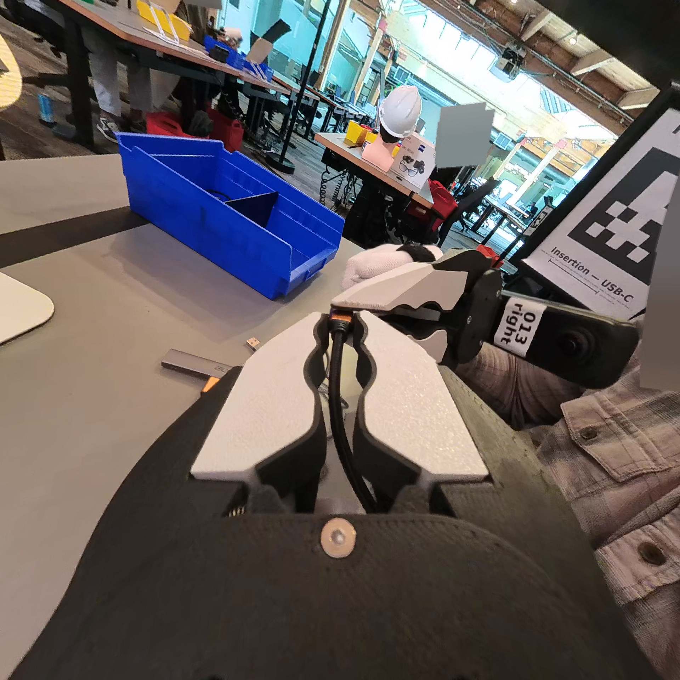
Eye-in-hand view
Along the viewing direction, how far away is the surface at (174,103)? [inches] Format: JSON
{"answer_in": 124.6}
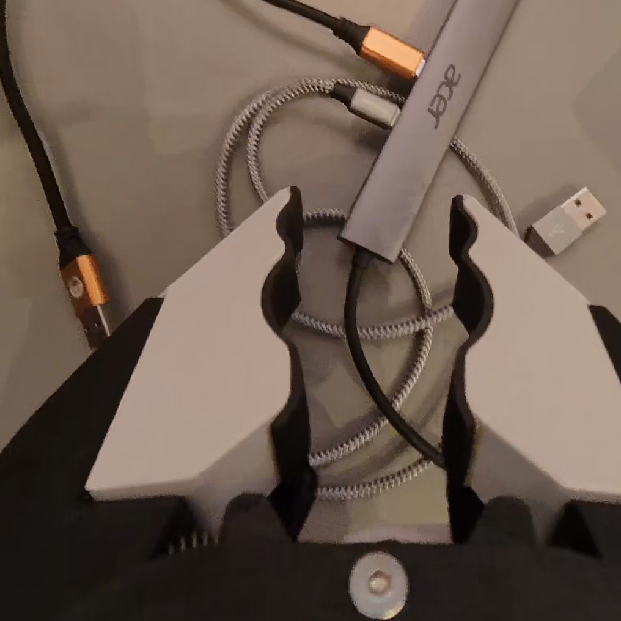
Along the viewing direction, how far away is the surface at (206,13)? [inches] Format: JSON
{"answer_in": 7.0}
